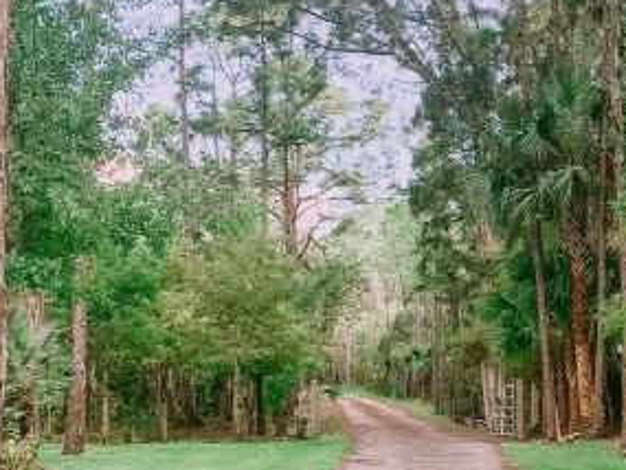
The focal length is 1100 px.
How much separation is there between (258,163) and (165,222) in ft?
82.9

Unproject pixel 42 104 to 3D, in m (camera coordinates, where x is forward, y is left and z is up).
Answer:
(15.46, 3.64, 1.76)

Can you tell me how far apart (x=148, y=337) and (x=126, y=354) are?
3.56 meters

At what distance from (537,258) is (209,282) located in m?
9.59

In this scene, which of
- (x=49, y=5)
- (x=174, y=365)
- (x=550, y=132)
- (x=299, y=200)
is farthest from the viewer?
(x=299, y=200)

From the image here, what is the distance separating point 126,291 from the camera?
3414 cm

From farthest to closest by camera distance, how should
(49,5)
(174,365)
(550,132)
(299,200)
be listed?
(299,200) → (174,365) → (550,132) → (49,5)

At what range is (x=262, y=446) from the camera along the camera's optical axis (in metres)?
30.1

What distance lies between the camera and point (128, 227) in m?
18.3

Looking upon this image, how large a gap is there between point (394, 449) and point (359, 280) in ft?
38.4

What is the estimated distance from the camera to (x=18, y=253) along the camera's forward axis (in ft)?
56.2

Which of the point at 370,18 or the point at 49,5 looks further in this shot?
the point at 370,18

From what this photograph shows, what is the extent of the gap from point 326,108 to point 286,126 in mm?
2493

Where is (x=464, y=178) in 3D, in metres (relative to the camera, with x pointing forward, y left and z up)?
(33.86, -4.68, 1.73)

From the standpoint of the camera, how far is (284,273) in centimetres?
3353

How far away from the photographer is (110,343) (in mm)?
37811

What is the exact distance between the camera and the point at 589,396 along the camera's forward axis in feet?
96.1

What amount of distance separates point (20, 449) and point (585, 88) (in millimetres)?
21637

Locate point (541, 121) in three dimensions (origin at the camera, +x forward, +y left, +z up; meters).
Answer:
(29.20, -6.10, 3.02)

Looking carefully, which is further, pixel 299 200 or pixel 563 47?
pixel 299 200

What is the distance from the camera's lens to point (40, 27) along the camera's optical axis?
51.9ft

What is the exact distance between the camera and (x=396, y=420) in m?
47.7

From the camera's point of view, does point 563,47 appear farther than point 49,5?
Yes
